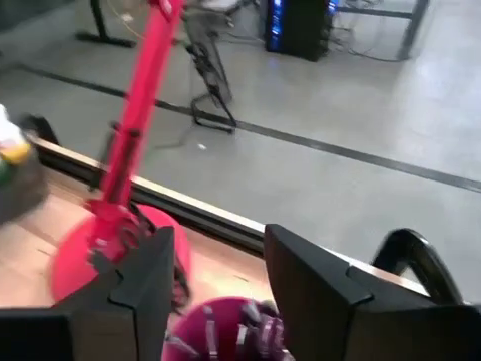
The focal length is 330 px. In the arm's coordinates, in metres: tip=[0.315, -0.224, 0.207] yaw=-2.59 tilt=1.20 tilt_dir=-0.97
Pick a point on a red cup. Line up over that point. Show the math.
Red cup: pixel (223, 326)
Going straight down, the gripper lands at: (239, 355)
Error right in the image ≈ -0.007 m
Error up in the image ≈ 0.015 m
Image right, in the arm's axes = (cos(yaw), sin(yaw)) = (cos(-2.59), sin(-2.59)) = (-0.852, -0.524)
Image up, in the arm's axes = (-sin(yaw), cos(yaw)) = (0.524, -0.852)
Move = error right × image right + error up × image up = -0.007 × (-0.852, -0.524) + 0.015 × (0.524, -0.852) = (0.014, -0.009) m
New position = tip + move = (0.315, -0.224) + (0.014, -0.009) = (0.329, -0.233) m
Distance to move = √(0.014² + (-0.009)²) = 0.017 m
Already lined up (within 0.02 m)? 0.017 < 0.02, so yes
